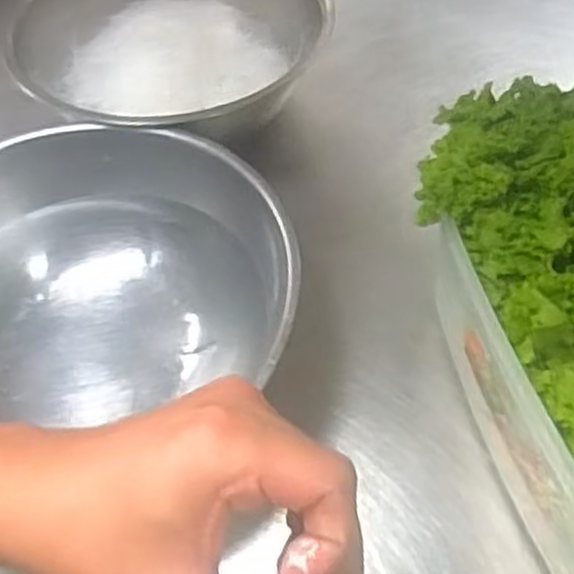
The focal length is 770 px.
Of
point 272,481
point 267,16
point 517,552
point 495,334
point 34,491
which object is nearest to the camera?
point 272,481

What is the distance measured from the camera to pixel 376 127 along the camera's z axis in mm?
766

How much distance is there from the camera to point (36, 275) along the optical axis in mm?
628

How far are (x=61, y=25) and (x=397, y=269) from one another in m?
0.450

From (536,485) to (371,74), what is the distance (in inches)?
19.29

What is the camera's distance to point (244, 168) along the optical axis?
59.9cm

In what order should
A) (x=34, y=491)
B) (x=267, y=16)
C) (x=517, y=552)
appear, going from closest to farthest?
(x=34, y=491)
(x=517, y=552)
(x=267, y=16)

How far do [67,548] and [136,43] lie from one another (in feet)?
1.919

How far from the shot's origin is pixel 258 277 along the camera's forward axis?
0.612 meters

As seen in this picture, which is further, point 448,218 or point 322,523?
point 448,218

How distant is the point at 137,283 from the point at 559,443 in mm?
350

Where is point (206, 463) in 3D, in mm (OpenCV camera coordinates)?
(-25, 54, 254)

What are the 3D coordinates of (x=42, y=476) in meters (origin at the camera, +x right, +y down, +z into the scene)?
(-0.083, 0.063, 0.281)

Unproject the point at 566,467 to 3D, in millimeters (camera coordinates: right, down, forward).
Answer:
(147, 93, 417)

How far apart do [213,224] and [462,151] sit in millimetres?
233

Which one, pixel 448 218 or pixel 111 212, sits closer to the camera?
pixel 448 218

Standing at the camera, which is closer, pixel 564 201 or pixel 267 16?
pixel 564 201

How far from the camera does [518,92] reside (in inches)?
21.03

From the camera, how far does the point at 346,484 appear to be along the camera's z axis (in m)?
0.259

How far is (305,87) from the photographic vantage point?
0.803m

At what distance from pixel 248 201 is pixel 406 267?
5.79 inches

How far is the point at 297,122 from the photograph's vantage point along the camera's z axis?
77.3cm

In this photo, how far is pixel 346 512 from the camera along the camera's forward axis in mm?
258
